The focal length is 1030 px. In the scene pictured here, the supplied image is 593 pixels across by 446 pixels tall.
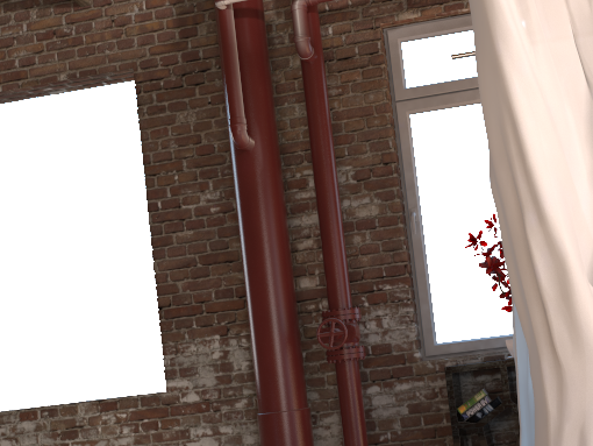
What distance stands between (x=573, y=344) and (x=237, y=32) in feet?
13.0

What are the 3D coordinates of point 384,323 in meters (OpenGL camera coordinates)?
(0.46, -0.53, -5.37)

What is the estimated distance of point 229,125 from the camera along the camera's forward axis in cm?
521

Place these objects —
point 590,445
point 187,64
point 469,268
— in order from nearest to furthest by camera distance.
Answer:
1. point 590,445
2. point 469,268
3. point 187,64

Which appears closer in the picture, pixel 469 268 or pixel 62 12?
pixel 469 268

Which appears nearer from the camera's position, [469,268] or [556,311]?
[556,311]

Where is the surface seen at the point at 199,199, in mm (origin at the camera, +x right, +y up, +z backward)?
(-526, 123, -5712)

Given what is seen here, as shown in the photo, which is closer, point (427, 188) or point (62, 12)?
point (427, 188)

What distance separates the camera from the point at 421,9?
18.0 feet

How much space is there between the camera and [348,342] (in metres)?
5.15

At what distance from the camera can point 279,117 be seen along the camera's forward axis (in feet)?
18.5

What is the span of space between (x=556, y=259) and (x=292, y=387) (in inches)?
141

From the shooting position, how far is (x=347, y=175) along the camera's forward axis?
550 cm

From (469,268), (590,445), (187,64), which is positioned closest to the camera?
(590,445)

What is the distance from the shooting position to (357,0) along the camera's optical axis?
18.3ft

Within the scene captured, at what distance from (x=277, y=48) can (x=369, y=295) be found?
144 centimetres

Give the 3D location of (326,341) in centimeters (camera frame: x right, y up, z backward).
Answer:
(15, -59, -510)

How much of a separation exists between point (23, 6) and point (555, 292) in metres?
5.01

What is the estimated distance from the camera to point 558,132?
1.78m

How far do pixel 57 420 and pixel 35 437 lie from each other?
16 centimetres

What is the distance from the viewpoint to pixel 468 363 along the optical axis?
502 cm

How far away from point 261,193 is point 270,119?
402 millimetres

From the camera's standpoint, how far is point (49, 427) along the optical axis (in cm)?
583
